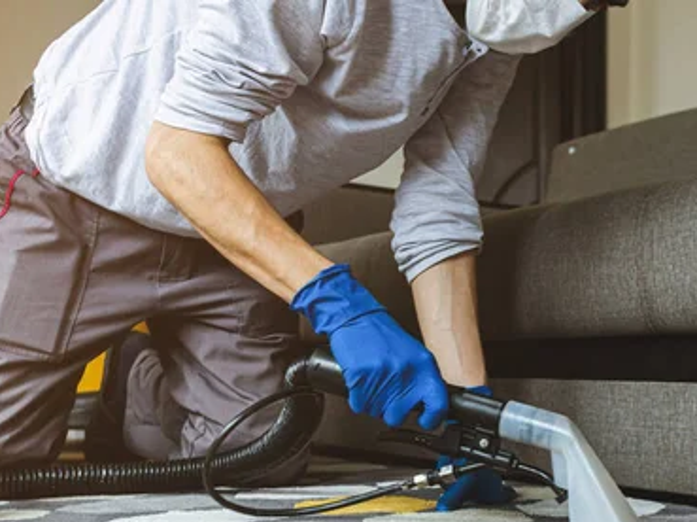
The depth of the transparent suction tube is 1.26 metres.
distance from the shirt sleeve @ x=448, y=169 to the vacuum cleaner wand @ x=522, y=428 is roughly 0.45 metres
The distance from the camera to the blue rubber glove @ x=373, y=350 is 1.34 metres.
The gray work trousers lies at roughly 1.67 metres from the camera.
